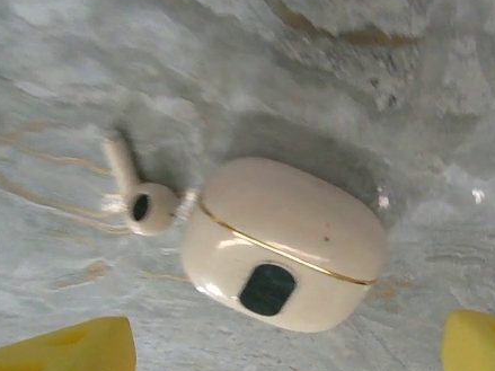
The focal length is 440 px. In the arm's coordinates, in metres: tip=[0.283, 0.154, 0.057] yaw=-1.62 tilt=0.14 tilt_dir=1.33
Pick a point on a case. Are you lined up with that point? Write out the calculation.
Case: pixel (284, 241)
Spot straight below the gripper: (298, 275)
Error right in the picture ≈ -0.003 m
Error up in the picture ≈ 0.009 m
Picture right, in the arm's axes = (cos(yaw), sin(yaw)) = (cos(-1.62), sin(-1.62)) = (-0.049, -0.999)
Picture up, in the arm's axes = (-sin(yaw), cos(yaw)) = (0.999, -0.049)
Move = error right * picture right + error up * picture up = -0.003 * (-0.049, -0.999) + 0.009 * (0.999, -0.049) = (0.009, 0.003) m
Goal = tip + move = (0.283, 0.154) + (0.009, 0.003) = (0.292, 0.157) m
Distance to move = sqrt(0.009^2 + 0.003^2) = 0.009 m
Lined up (within 0.02 m)? 0.009 < 0.02, so yes
